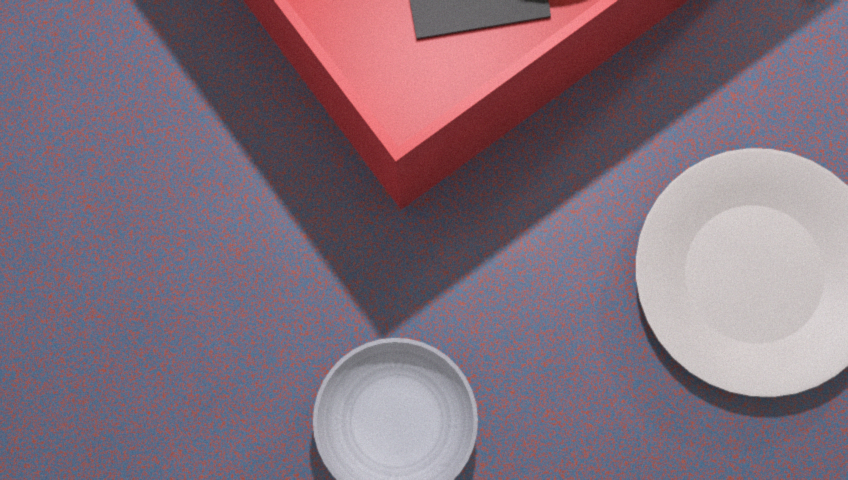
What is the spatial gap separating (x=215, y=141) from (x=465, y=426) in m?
0.286

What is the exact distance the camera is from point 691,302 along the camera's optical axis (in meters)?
0.960

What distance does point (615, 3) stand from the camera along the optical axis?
0.829 meters

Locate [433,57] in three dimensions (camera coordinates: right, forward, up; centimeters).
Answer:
(0.7, 99.1, 13.9)

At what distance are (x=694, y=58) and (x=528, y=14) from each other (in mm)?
132

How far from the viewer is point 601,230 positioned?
0.973 m

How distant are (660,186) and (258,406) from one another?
0.342 meters

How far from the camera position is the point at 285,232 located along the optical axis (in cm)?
97.3

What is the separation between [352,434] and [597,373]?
0.185 metres

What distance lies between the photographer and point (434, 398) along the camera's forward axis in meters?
0.949

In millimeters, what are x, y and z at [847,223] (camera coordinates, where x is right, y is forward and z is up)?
(312, 957, 12)

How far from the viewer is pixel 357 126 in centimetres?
87.1

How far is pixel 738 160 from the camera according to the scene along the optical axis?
3.152 feet

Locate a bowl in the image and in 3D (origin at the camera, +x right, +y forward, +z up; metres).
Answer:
(395,414), at (-0.021, 0.948, -0.127)

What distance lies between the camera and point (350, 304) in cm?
96.5
